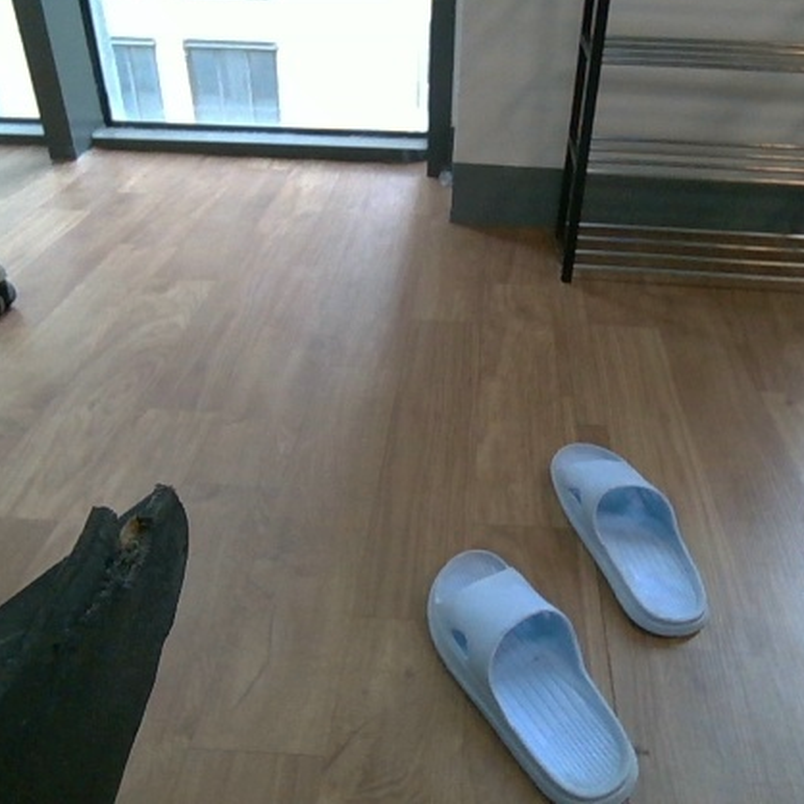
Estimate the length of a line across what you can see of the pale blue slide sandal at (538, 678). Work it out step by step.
True size ≈ 9.2 cm
Endpoints: (487, 718), (577, 649)
Size in pixels = √((577 − 487)² + (718 − 649)²) = 113 px
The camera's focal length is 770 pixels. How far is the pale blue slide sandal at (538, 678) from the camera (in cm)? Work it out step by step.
Depth = focal length × true size / size in pixels = 770 × 9.2 / 113 = 62.7 cm
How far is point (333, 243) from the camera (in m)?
1.373
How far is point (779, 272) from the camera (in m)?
1.230
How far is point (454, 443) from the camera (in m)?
0.893
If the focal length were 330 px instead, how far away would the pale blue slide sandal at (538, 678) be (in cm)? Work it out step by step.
Depth = focal length × true size / size in pixels = 330 × 9.2 / 113 = 26.9 cm
